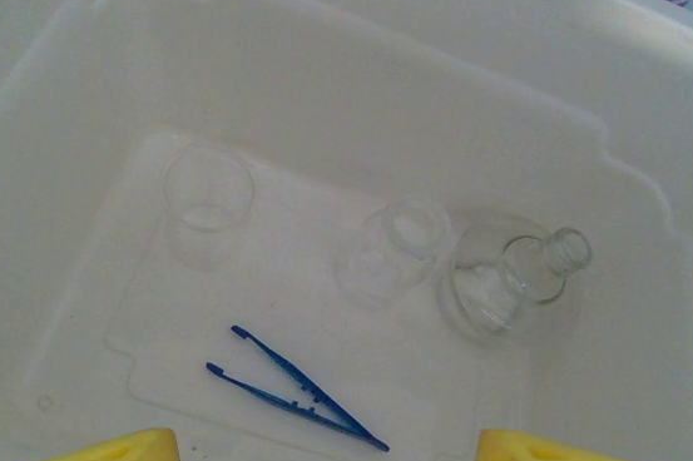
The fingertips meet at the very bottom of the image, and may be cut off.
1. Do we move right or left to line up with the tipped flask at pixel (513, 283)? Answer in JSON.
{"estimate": "right"}
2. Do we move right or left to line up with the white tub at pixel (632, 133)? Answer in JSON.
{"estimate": "right"}
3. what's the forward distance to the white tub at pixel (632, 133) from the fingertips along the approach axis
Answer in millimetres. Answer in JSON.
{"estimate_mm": 164}
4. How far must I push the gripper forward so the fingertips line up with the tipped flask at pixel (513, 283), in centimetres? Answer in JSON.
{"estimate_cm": 18.6}
